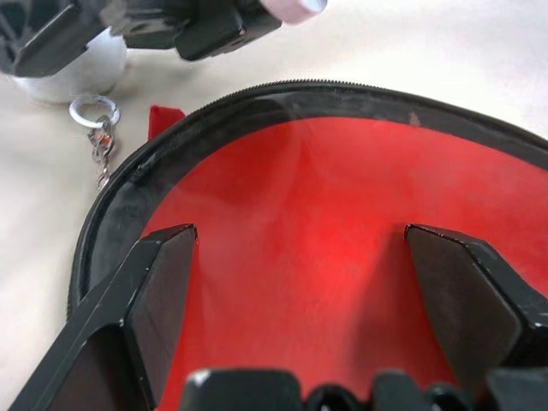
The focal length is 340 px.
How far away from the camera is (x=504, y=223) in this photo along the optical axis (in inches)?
4.39

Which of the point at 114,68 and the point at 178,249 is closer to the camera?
the point at 178,249

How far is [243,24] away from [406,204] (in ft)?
0.280

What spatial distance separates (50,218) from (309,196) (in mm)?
100

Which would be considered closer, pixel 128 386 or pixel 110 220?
pixel 128 386

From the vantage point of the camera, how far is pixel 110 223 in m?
0.108

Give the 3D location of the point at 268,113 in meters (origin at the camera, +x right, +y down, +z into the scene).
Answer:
(-0.003, -0.038, 0.138)

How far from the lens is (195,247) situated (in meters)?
0.105

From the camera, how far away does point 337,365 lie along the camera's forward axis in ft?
0.290

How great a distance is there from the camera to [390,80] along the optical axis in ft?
0.604

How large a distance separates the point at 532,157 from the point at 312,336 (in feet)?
0.370

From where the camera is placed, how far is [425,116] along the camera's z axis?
142 millimetres

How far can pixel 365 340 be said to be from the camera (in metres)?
0.091

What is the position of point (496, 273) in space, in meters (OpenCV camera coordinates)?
(0.044, 0.014, 0.067)

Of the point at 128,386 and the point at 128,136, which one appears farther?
the point at 128,136

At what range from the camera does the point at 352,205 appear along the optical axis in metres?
0.116

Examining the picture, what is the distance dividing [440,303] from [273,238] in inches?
1.98

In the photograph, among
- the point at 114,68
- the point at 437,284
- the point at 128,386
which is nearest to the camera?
the point at 128,386

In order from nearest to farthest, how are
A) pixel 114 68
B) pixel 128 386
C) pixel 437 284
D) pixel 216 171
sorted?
pixel 128 386, pixel 437 284, pixel 216 171, pixel 114 68

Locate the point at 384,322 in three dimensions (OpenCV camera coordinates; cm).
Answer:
(3.0, 3.2, 9.4)

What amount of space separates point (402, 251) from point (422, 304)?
1.7cm

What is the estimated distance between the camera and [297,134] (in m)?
0.132

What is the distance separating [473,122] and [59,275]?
17.1 cm
